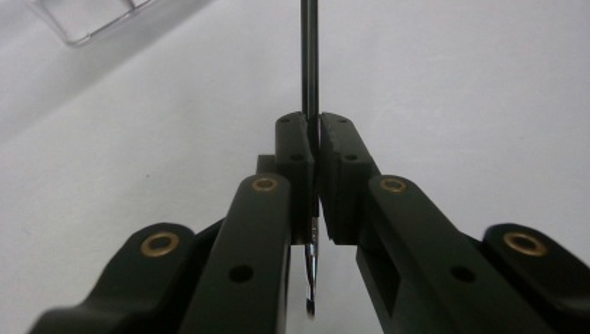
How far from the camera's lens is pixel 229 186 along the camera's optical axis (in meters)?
0.16

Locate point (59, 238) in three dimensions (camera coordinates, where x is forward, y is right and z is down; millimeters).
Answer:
(148, -115, 35)

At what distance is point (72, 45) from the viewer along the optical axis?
17.7 centimetres

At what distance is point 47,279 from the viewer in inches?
5.62

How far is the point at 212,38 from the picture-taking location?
185 mm

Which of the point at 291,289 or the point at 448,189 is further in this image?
the point at 448,189

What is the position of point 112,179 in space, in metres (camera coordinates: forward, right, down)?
(0.158, -0.095, 0.007)

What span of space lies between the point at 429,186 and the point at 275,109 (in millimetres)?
96

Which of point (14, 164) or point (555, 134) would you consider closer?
point (14, 164)

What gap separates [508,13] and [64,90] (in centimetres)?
28.3

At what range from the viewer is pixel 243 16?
191mm

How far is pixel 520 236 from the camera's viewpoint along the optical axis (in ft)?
0.21

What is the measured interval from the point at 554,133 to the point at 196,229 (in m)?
0.21

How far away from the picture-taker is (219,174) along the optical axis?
0.534ft

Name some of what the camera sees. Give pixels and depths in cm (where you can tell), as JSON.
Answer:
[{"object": "box", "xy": [93, 23], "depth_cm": 17.8}, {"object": "thin dark pen", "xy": [309, 62]}]

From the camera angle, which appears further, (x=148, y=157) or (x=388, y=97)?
(x=388, y=97)

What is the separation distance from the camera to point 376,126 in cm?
17.7

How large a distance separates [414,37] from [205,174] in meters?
0.15
